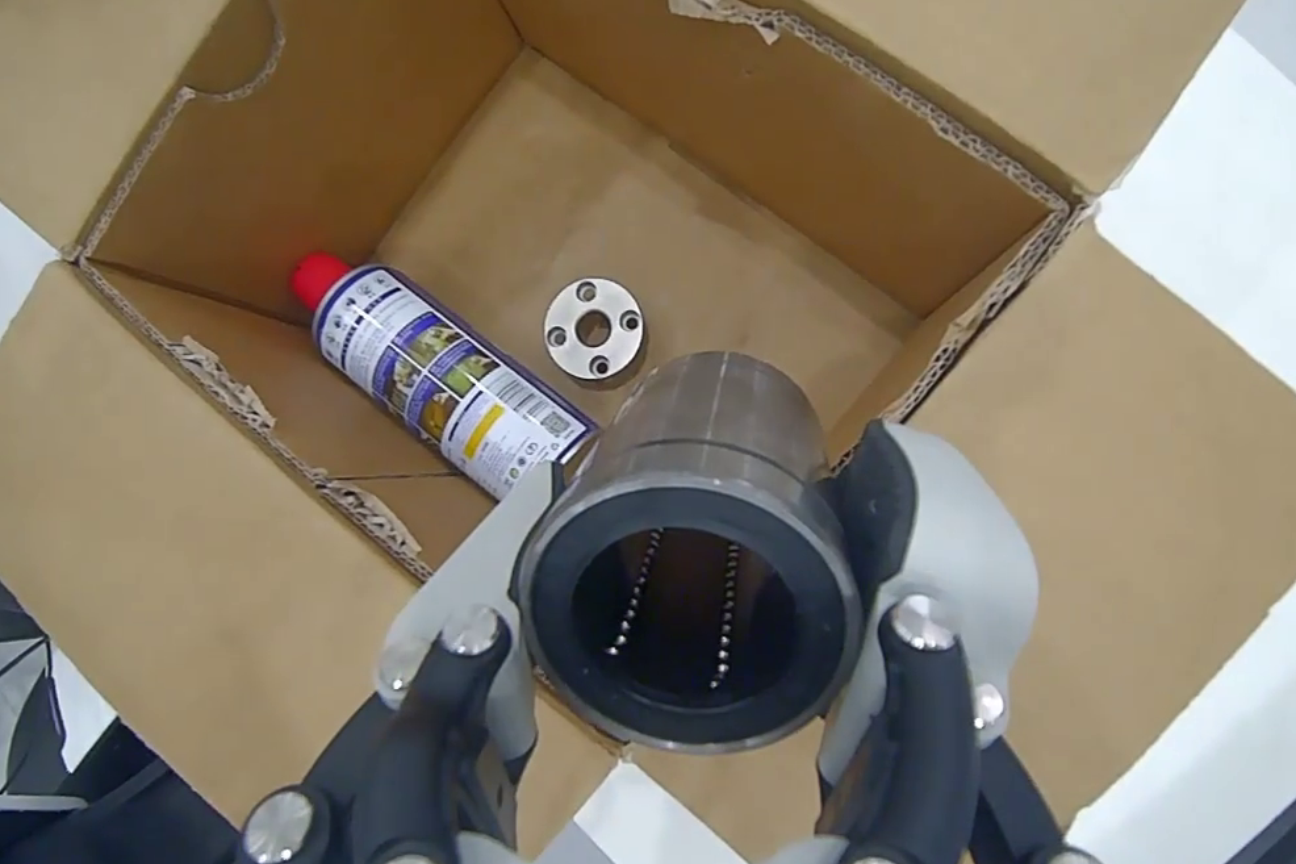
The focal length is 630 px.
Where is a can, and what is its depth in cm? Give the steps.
Pixel: (379, 330)
Endpoints: (396, 414), (464, 325)
Size in pixels = sqrt((464 - 396)**2 + (414 - 325)**2) = 112 px
Real size ~ 5.9 cm
Distance from the camera = focal length * real size / size in pixels = 630 * 5.9 / 112 = 33.2 cm
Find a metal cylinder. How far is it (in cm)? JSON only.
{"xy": [688, 600], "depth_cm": 11.9}
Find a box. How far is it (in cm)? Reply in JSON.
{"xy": [823, 79], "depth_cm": 21.9}
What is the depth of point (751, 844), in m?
0.21
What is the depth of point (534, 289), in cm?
37.5
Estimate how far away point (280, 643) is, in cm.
22.7
